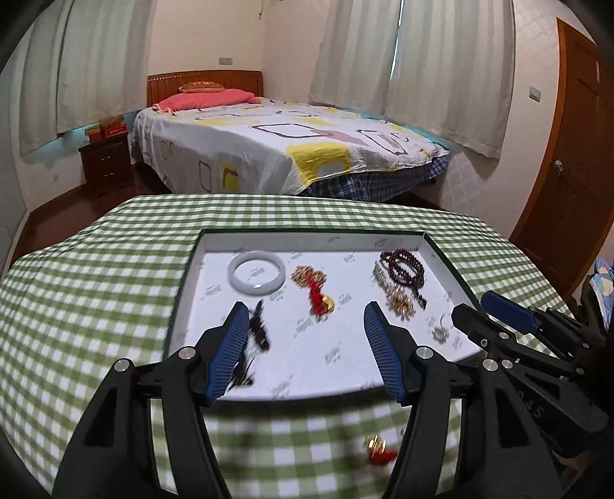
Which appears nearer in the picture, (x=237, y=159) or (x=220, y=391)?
(x=220, y=391)

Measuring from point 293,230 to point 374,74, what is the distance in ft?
5.784

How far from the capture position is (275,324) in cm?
22.5

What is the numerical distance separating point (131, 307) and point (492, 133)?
1800 mm

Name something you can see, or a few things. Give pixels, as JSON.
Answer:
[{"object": "gold-red charm", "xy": [378, 448]}, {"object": "checked worktop", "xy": [95, 268]}]

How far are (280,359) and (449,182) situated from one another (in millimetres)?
1759

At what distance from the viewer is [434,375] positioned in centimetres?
6.1

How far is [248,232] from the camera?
0.295 m

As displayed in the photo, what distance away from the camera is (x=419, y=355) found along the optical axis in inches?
2.80

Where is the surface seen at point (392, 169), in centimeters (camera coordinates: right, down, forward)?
(33.4, -30.4, 84.4)

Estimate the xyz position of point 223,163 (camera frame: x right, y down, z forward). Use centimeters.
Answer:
(-24.9, -25.2, 64.5)

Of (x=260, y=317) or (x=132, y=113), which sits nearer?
(x=260, y=317)

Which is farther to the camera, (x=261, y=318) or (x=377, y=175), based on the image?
(x=377, y=175)

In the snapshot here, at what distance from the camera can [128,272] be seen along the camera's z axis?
246mm

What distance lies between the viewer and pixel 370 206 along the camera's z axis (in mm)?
503

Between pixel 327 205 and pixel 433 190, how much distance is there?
147.5 centimetres

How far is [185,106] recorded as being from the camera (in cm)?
144.0

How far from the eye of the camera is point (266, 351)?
0.199 meters
